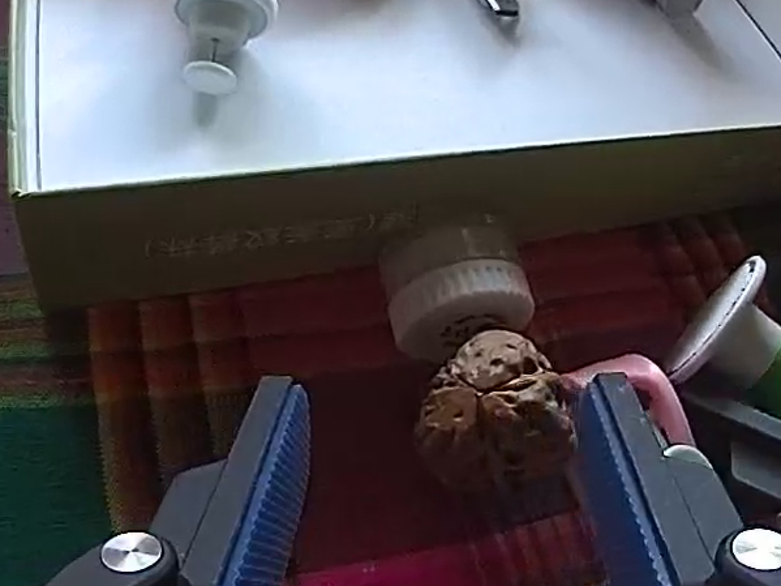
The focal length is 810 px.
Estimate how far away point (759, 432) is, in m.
0.135
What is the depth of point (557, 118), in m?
0.209
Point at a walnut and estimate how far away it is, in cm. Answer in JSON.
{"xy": [494, 420], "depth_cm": 12.2}
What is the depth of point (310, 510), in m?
0.132
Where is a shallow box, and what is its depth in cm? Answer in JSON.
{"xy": [386, 108], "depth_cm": 19.5}
